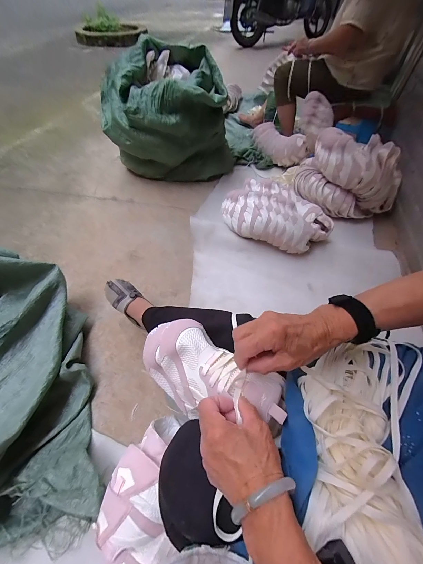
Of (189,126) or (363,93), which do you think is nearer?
(189,126)

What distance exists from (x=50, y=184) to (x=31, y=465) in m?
1.389

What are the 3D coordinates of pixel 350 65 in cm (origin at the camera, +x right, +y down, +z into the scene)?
(66.8, -104.0, 116.5)

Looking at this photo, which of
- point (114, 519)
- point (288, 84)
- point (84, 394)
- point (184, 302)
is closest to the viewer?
point (114, 519)

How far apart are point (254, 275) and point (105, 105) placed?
3.583 ft

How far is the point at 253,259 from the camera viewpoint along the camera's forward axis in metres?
0.969

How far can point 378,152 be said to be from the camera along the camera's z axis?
0.998 metres

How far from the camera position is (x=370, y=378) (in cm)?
34.0

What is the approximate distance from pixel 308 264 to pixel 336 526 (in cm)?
80.2

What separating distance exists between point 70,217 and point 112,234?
289 millimetres

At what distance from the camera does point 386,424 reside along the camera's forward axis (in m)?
0.304

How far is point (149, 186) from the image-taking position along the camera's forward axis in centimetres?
132.4

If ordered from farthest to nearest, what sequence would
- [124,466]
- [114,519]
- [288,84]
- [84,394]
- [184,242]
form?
1. [288,84]
2. [184,242]
3. [84,394]
4. [124,466]
5. [114,519]

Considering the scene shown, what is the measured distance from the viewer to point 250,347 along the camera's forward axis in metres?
0.273

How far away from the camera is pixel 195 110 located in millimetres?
1089

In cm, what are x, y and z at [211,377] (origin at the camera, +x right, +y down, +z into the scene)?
(0.0, 13.3, 33.6)

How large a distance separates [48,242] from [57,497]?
924 mm

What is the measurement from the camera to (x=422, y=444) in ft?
0.896

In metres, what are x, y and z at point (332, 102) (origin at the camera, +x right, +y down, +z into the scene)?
(0.652, -0.964, 1.302)

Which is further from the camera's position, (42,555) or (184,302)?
(184,302)

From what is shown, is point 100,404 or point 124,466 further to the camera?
point 100,404

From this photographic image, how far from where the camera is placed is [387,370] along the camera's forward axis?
346mm

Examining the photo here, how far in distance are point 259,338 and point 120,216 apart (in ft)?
3.537
